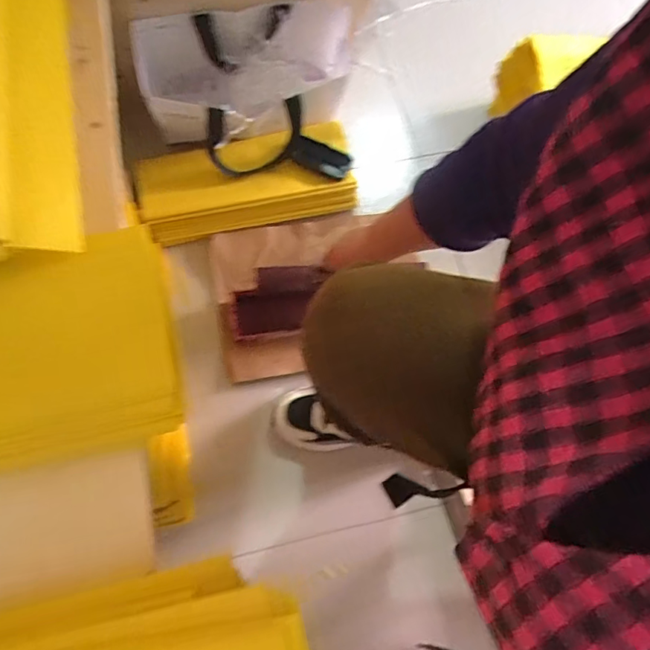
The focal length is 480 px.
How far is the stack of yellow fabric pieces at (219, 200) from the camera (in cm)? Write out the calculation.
Opposite edges: (139, 217), (353, 175)
Actual size: about 38.0 cm
Size in pixels = sqrt((353 - 139)^2 + (217 - 175)^2) = 218 px
Depth = focal length * actual size / size in pixels = 480 * 38.0 / 218 = 83.7 cm
